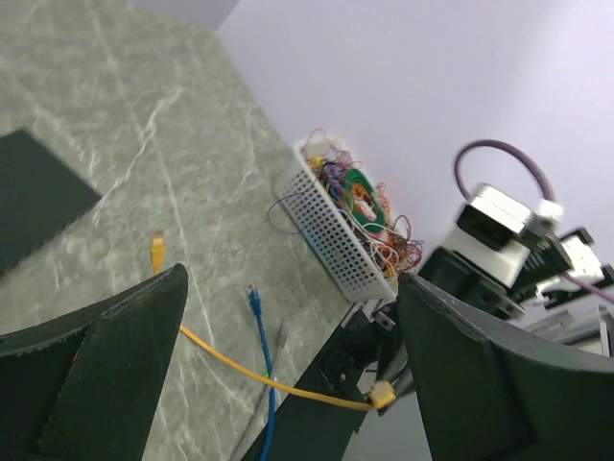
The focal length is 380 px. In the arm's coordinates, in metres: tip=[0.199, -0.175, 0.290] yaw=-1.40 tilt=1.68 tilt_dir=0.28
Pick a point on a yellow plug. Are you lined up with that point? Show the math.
Yellow plug: pixel (158, 249)
Spot straight below the gripper: (36, 446)
Offset right in the picture ≈ 0.023 m
Offset up in the picture ≈ 0.226 m
Picture right, in the arm's axes = (cos(yaw), sin(yaw)) = (cos(-1.40), sin(-1.40)) = (0.170, -0.985)
Picture up, in the arm's axes = (-sin(yaw), cos(yaw)) = (0.985, 0.170)
Move = offset right × picture right + offset up × picture up = 0.023 × (0.170, -0.985) + 0.226 × (0.985, 0.170) = (0.227, 0.016) m
New position = tip + move = (0.199, -0.175) + (0.227, 0.016) = (0.426, -0.159) m
Distance to move = √(0.227² + 0.016²) = 0.228 m
Lined up (within 0.02 m)? 0.228 ≥ 0.02, so no
